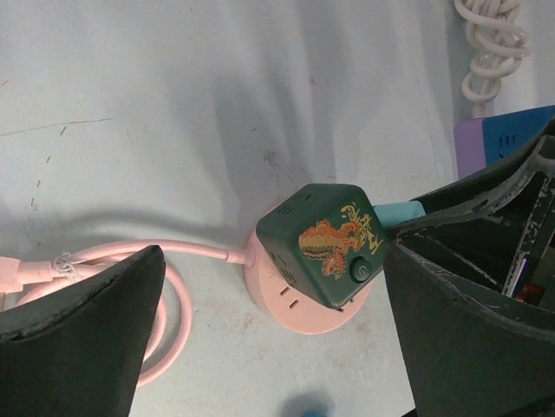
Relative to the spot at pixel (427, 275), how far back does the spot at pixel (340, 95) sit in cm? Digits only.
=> 20.0
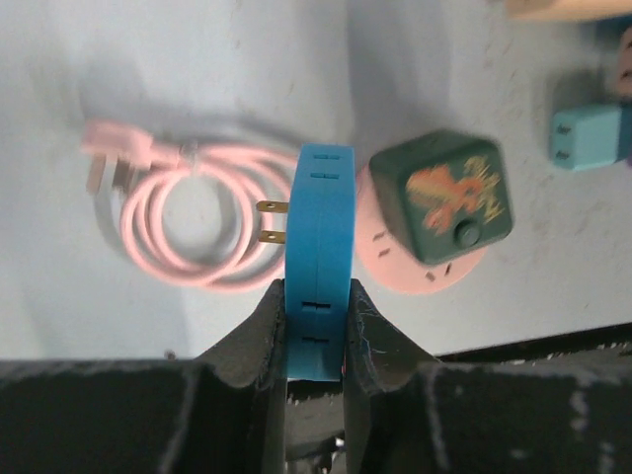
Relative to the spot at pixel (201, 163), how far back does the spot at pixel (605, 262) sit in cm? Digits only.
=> 10.4
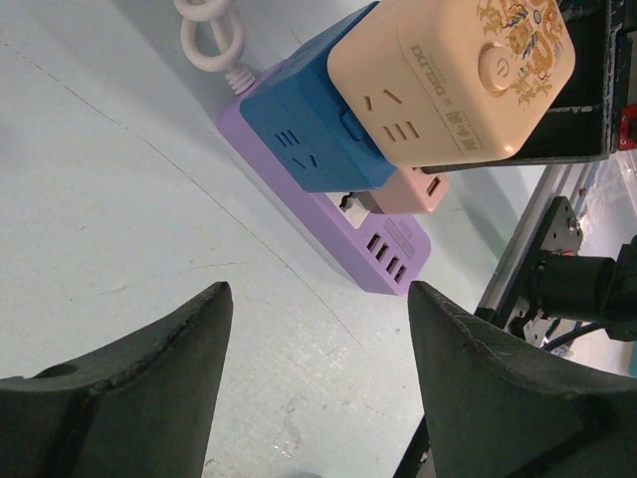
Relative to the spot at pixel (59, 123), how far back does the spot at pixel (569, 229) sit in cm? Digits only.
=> 26.6
